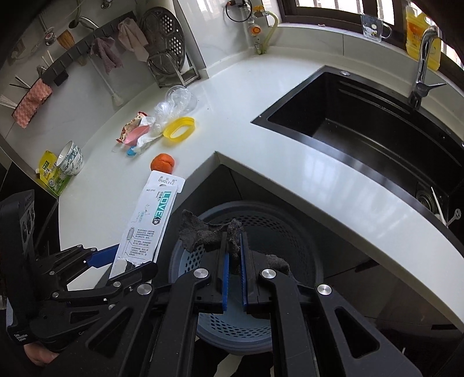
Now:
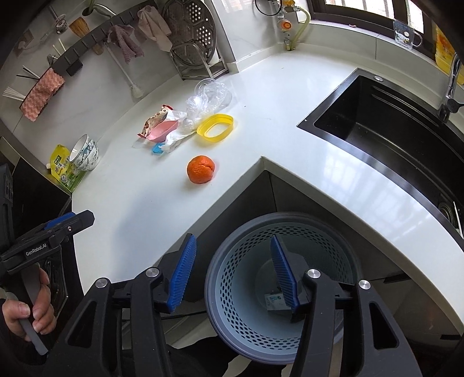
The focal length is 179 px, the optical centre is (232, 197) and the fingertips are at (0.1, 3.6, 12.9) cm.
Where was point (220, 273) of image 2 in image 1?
[183, 261]
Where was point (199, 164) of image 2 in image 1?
[159, 160]
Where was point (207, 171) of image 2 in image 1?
[167, 166]
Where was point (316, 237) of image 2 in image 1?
[274, 225]
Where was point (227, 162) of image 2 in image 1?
[186, 158]
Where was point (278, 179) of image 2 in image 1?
[234, 171]
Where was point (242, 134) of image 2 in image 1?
[202, 134]
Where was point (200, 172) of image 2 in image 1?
[160, 167]
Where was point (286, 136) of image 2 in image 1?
[240, 132]
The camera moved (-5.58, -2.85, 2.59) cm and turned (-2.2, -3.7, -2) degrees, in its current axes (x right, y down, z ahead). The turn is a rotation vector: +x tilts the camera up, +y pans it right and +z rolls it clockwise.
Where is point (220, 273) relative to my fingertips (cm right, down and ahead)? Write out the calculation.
Same point in image 1: (183, 261)
Lens distortion: too large to triangulate
Depth: about 30.4 cm
Right of the camera: about -2.3 cm
Down from the camera: about 13.8 cm
From the fingertips = (right, down, depth) - fingertips = (-2.3, 13.8, 30.4) - (0.1, 3.6, 12.9) = (-2.4, 10.2, 17.5) cm
If I closed now, would that point be between the fingertips? no
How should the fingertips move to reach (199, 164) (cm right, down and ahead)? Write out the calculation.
Same point in image 1: (159, 160)
Lens distortion: too large to triangulate
Depth: about 27.3 cm
Right of the camera: about -5.3 cm
Down from the camera: about -5.2 cm
From the fingertips = (right, down, depth) - fingertips = (-5.3, -5.2, 27.3) - (0.1, 3.6, 12.9) = (-5.4, -8.8, 14.4) cm
If I closed now, would that point be between the fingertips? no
